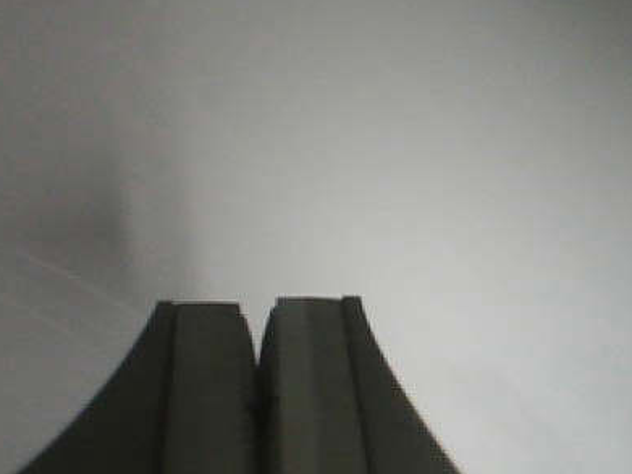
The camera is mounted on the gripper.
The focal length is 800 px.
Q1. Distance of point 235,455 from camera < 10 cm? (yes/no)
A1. yes

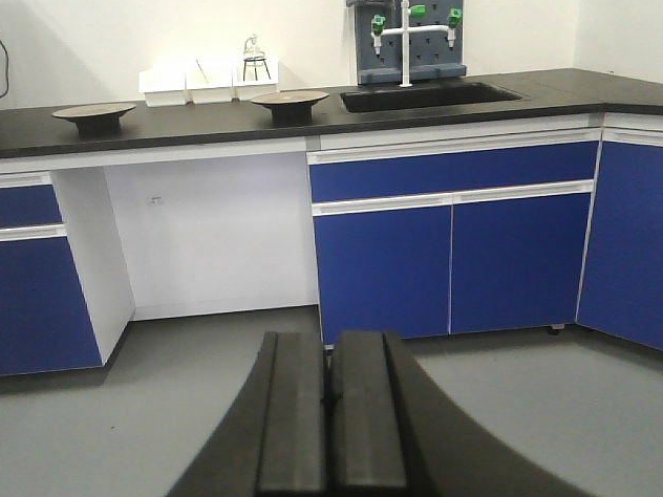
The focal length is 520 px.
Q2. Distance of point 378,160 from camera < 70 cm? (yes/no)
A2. no

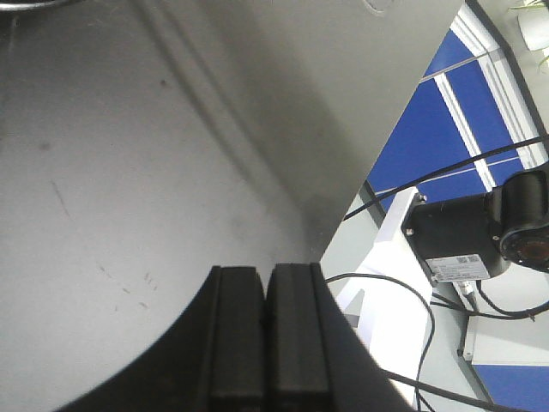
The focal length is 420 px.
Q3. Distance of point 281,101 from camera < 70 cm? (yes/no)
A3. yes

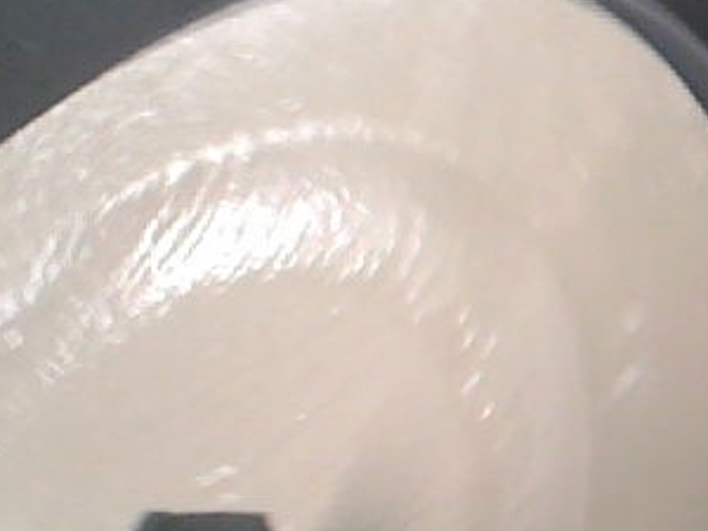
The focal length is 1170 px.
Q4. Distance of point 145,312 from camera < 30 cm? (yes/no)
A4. yes

